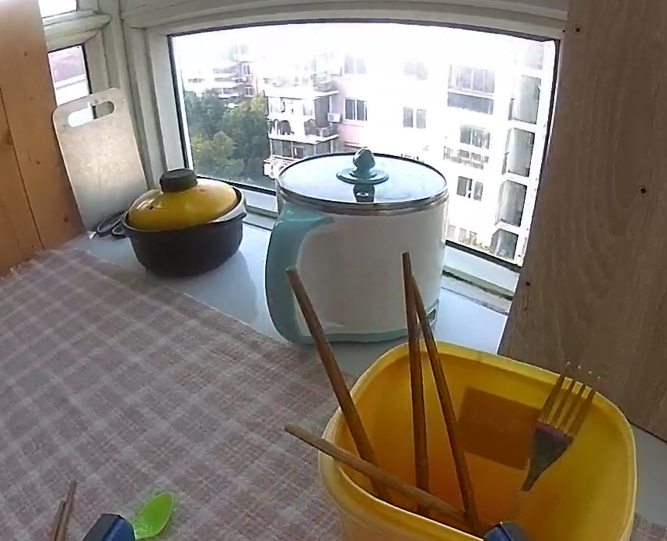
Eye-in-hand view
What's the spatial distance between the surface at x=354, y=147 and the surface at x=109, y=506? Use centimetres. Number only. 53.9
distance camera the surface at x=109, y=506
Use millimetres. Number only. 304
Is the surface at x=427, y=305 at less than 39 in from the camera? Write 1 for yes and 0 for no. 1
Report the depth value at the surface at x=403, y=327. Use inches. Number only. 18.5
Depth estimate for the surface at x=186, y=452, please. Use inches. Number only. 13.9
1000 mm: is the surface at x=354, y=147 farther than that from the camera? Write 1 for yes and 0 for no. 0
